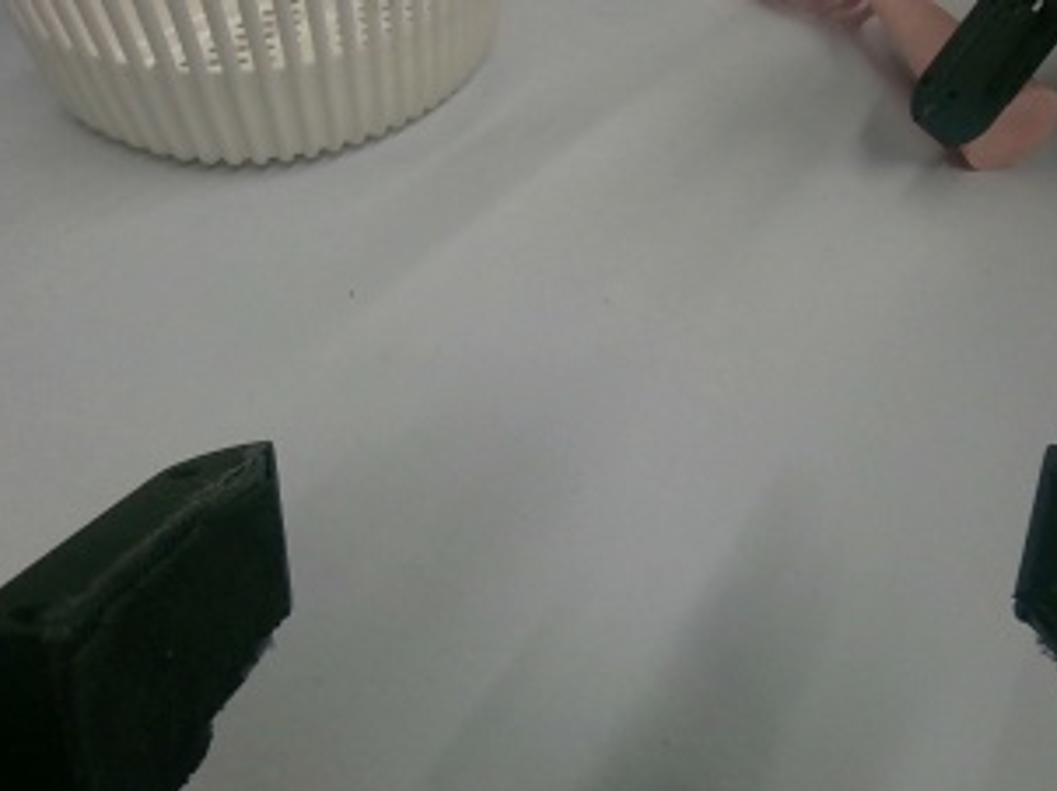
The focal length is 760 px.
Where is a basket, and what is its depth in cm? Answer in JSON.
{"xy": [253, 68], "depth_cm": 19.5}
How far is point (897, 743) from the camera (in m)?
0.142
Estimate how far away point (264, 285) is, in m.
0.198
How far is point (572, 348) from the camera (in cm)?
19.5
